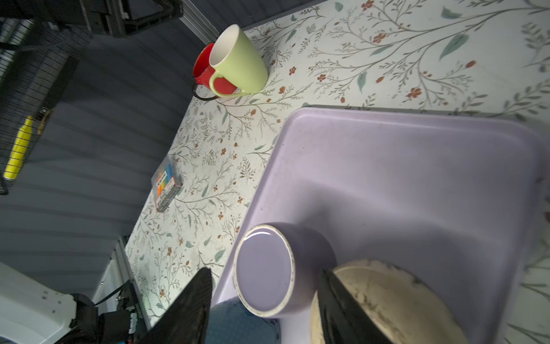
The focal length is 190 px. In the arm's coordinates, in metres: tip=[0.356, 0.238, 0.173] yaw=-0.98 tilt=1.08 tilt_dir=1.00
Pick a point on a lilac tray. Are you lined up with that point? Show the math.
Lilac tray: pixel (417, 178)
Going straight down, the gripper lands at: (350, 274)
Offset right in the image ≈ 0.084 m
Offset up in the image ≈ 0.082 m
Image right, in the arm's axes = (cos(yaw), sin(yaw)) = (cos(-0.98), sin(-0.98)) = (0.557, -0.830)
Image up, in the arm's axes = (-sin(yaw), cos(yaw)) = (0.830, 0.557)
Move = offset right × image right + offset up × image up = 0.084 × (0.557, -0.830) + 0.082 × (0.830, 0.557) = (0.115, -0.024) m
New position = tip + move = (0.356, 0.238) + (0.115, -0.024) = (0.471, 0.214) m
Length of the move = √(0.115² + (-0.024)²) = 0.117 m
Lined up (within 0.02 m)? 0.117 ≥ 0.02, so no
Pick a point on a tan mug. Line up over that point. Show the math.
Tan mug: pixel (387, 297)
Going straight down, the gripper lands at: (350, 274)
Offset right in the image ≈ 0.041 m
Offset up in the image ≈ -0.012 m
Image right, in the arm's axes = (cos(yaw), sin(yaw)) = (cos(-0.98), sin(-0.98)) = (0.557, -0.830)
Image up, in the arm's axes = (-sin(yaw), cos(yaw)) = (0.830, 0.557)
Move = offset right × image right + offset up × image up = 0.041 × (0.557, -0.830) + (-0.012) × (0.830, 0.557) = (0.013, -0.041) m
New position = tip + move = (0.356, 0.238) + (0.013, -0.041) = (0.369, 0.197) m
Length of the move = √(0.013² + (-0.041)²) = 0.043 m
Lined up to begin with (within 0.02 m)? 0.043 ≥ 0.02, so no
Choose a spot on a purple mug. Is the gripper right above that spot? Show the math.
Purple mug: pixel (265, 277)
Going straight down, the gripper lands at: (350, 274)
Offset right in the image ≈ -0.055 m
Offset up in the image ≈ -0.002 m
Image right, in the arm's axes = (cos(yaw), sin(yaw)) = (cos(-0.98), sin(-0.98)) = (0.557, -0.830)
Image up, in the arm's axes = (-sin(yaw), cos(yaw)) = (0.830, 0.557)
Move = offset right × image right + offset up × image up = -0.055 × (0.557, -0.830) + (-0.002) × (0.830, 0.557) = (-0.032, 0.045) m
New position = tip + move = (0.356, 0.238) + (-0.032, 0.045) = (0.324, 0.283) m
Length of the move = √((-0.032)² + 0.045²) = 0.055 m
Lined up (within 0.02 m)? 0.055 ≥ 0.02, so no
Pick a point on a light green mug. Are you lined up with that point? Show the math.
Light green mug: pixel (238, 64)
Going straight down, the gripper lands at: (350, 274)
Offset right in the image ≈ -0.112 m
Offset up in the image ≈ 0.322 m
Image right, in the arm's axes = (cos(yaw), sin(yaw)) = (cos(-0.98), sin(-0.98)) = (0.557, -0.830)
Image up, in the arm's axes = (-sin(yaw), cos(yaw)) = (0.830, 0.557)
Move = offset right × image right + offset up × image up = -0.112 × (0.557, -0.830) + 0.322 × (0.830, 0.557) = (0.205, 0.272) m
New position = tip + move = (0.356, 0.238) + (0.205, 0.272) = (0.561, 0.510) m
Length of the move = √(0.205² + 0.272²) = 0.341 m
Lined up (within 0.02 m)? 0.341 ≥ 0.02, so no
